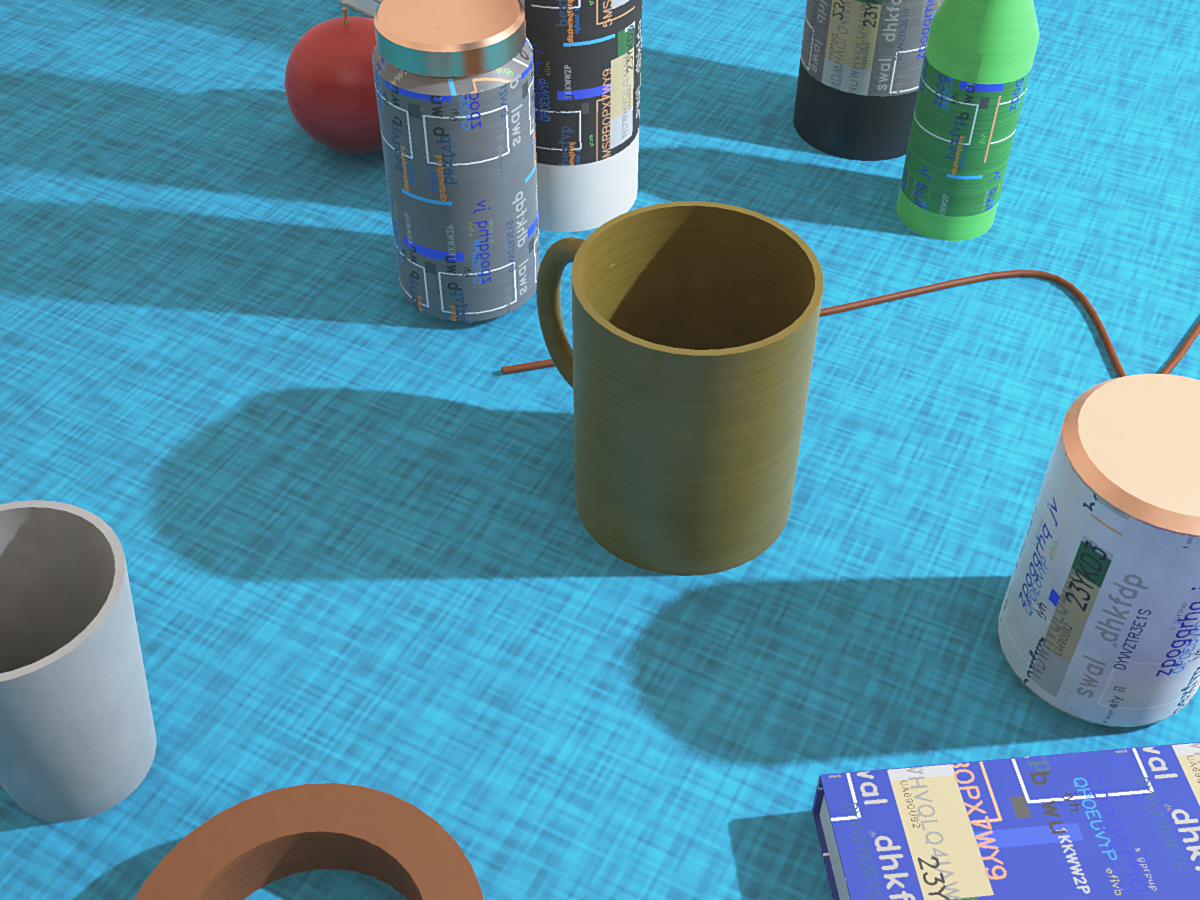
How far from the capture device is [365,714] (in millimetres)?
497

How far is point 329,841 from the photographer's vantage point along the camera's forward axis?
441 millimetres

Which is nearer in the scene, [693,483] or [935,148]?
[693,483]

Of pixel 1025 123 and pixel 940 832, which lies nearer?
pixel 940 832

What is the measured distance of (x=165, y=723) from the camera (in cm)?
49.4

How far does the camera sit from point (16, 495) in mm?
574

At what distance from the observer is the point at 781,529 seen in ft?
1.83

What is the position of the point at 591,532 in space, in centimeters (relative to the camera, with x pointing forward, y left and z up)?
(55.7, 0.3, -3.3)

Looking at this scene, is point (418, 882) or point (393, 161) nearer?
point (418, 882)

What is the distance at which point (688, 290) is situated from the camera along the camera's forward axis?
55.4 centimetres

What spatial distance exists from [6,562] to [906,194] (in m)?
0.46

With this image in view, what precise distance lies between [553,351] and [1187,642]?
26.9cm

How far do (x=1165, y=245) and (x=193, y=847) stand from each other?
21.50 inches

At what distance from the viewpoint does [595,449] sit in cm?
52.0

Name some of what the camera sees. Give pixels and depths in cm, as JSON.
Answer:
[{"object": "mug", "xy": [678, 415], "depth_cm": 48.4}, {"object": "cup", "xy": [81, 689], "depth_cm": 41.7}]

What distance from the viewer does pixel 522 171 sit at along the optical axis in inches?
23.89

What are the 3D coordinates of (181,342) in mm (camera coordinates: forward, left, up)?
(644, 196, 50)

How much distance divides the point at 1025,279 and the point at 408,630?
1.176 feet
